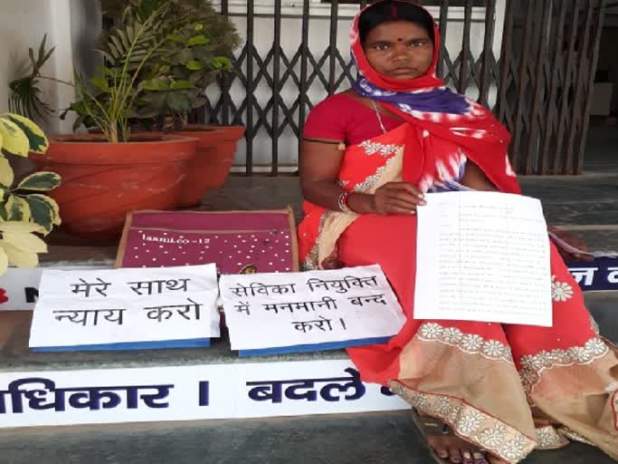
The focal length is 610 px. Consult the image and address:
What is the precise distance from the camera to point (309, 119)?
160cm

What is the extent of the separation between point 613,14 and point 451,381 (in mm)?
10640

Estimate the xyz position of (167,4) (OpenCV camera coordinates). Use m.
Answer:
(-0.49, -0.79, 2.11)

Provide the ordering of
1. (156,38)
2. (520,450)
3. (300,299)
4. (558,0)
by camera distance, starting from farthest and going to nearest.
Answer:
(558,0) → (156,38) → (300,299) → (520,450)

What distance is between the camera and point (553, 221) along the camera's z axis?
220 cm

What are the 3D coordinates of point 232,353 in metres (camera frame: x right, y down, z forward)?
(-0.17, 0.27, 1.35)

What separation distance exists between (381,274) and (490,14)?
2305 millimetres

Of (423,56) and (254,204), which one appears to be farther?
(254,204)

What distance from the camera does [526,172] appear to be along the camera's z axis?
3.48 meters

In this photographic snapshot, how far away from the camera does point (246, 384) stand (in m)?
1.36

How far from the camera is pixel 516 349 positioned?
1.29 meters

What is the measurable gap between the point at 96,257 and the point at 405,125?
90cm

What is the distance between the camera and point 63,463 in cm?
120

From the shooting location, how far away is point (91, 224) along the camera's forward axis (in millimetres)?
1788

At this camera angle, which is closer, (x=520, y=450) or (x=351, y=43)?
(x=520, y=450)

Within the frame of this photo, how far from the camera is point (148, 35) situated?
1.95m

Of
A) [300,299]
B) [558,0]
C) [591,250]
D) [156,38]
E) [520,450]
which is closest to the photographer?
[520,450]

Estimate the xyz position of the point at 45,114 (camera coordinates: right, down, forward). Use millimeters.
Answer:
(-1057, -470, 2434)

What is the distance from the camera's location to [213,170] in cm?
230

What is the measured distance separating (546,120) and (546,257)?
2.46 metres

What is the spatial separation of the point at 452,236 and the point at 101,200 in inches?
40.6

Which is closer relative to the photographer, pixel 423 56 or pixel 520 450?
pixel 520 450

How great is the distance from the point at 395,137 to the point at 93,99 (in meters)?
0.92
